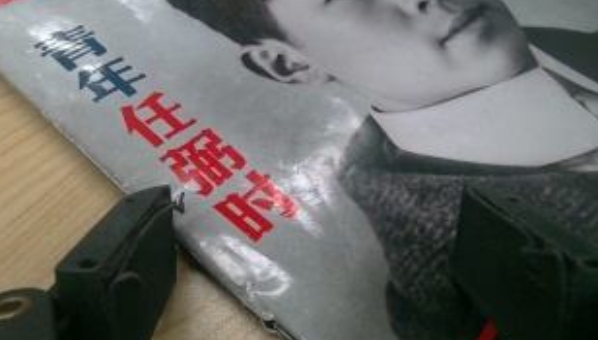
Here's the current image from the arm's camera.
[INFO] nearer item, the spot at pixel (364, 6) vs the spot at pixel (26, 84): spot at pixel (26, 84)
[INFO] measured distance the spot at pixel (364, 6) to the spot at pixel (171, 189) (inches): 3.8
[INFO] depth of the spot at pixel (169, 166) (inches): 4.4
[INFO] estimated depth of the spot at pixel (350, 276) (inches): 4.0
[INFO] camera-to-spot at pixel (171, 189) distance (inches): 4.3
